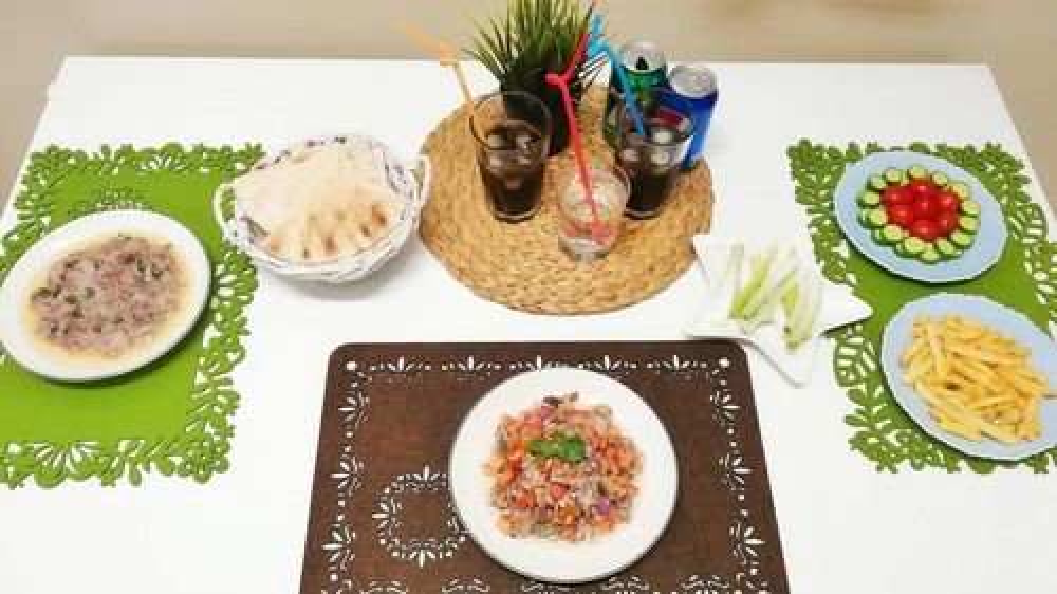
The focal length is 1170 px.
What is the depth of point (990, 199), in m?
1.372
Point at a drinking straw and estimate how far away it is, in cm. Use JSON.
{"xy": [576, 134], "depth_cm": 124.6}
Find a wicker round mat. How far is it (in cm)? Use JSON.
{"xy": [535, 239], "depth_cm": 135.8}
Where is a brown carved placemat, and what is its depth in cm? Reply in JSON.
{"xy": [419, 432], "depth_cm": 122.5}
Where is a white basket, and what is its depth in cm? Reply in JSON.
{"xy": [351, 263], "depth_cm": 124.9}
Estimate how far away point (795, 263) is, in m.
1.307
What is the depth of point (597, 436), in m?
1.186
